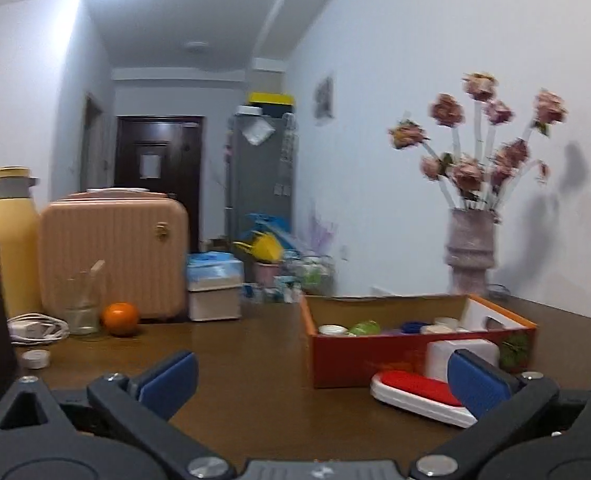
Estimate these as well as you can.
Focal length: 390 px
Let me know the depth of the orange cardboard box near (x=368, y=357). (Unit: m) ~0.461 m.
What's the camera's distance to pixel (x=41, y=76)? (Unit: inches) ~92.9 in.
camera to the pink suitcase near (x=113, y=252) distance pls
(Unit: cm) ~68.2 cm.
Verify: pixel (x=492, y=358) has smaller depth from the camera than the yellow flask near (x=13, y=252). Yes.
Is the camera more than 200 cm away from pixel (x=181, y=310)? No.
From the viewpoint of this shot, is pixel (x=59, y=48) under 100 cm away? No.
